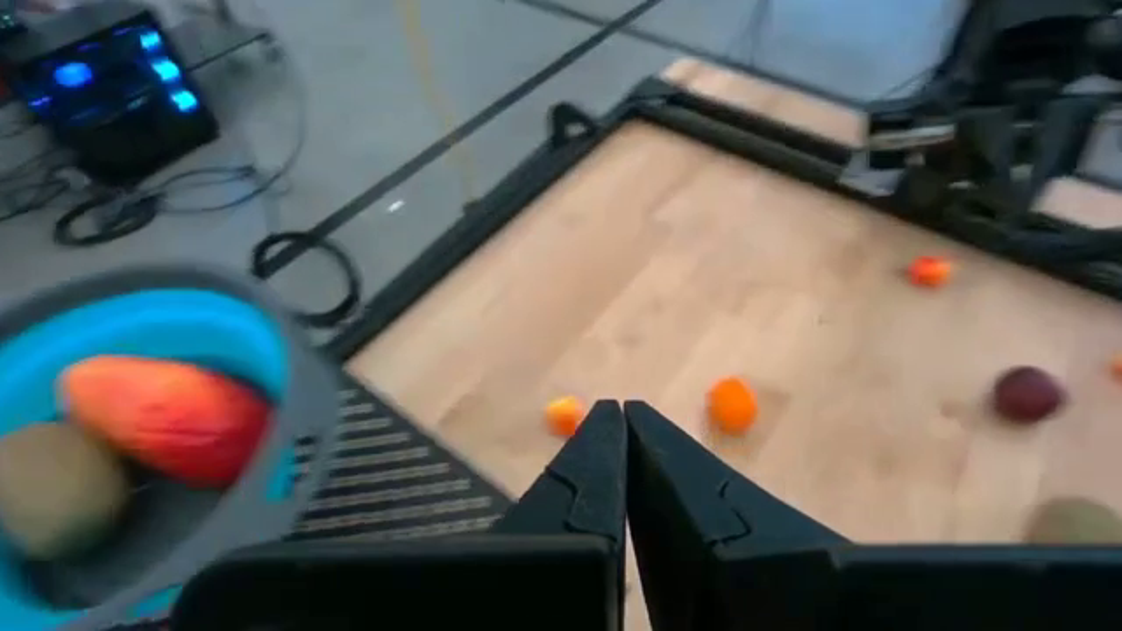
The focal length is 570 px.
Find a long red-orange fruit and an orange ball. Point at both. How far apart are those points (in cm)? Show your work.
Long red-orange fruit: pixel (172, 412), depth ~ 28.1 cm
Orange ball: pixel (733, 409), depth ~ 46.3 cm
Offset across the image ~ 33.5 cm
Depth offset = 46.3 - 28.1 = 18.2 cm
Distance = sqrt(offset across the image**2 + depth offset**2) = sqrt(33.5**2 + 18.2**2) = 38.1 cm
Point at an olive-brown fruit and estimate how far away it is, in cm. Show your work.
Pixel: (63, 482)
Opposite edges: (64, 423), (64, 556)
Span in pixels = 556 - 423 = 133 px
Actual span ~ 6.6 cm
Depth = focal length * actual span / span in pixels = 570 * 6.6 / 133 = 28.3 cm
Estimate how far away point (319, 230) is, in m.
1.913
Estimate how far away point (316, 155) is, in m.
2.183
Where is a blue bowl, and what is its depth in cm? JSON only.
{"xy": [169, 312], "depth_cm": 32.2}
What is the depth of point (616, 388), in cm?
51.5
